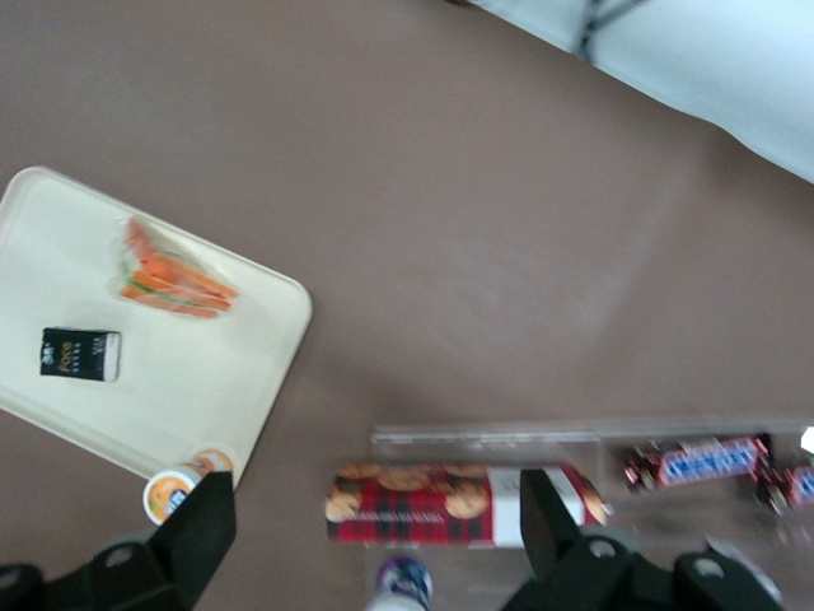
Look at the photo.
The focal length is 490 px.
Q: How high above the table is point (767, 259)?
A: 0 millimetres
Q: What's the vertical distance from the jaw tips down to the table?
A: 370 millimetres
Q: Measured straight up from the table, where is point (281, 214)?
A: 0 millimetres
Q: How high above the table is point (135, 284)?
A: 75 millimetres
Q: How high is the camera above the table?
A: 525 millimetres
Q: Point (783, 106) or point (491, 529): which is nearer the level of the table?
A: point (783, 106)
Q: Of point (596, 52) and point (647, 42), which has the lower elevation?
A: point (596, 52)
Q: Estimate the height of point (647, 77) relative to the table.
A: 26 millimetres
